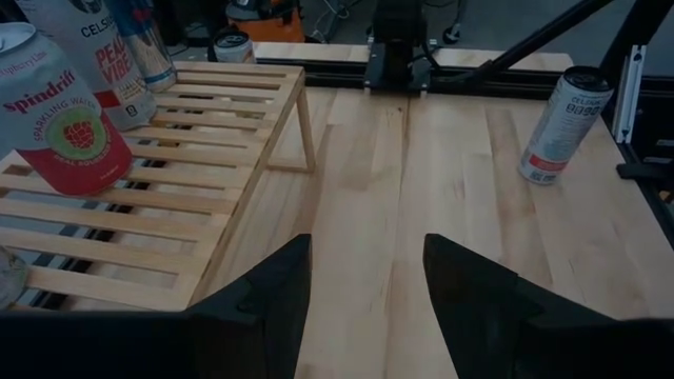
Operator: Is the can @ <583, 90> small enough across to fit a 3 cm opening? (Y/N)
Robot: N
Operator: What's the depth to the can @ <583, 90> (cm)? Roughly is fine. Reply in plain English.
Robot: Roughly 38 cm from the viewpoint.
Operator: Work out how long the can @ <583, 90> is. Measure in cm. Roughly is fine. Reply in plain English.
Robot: 16 cm or so.
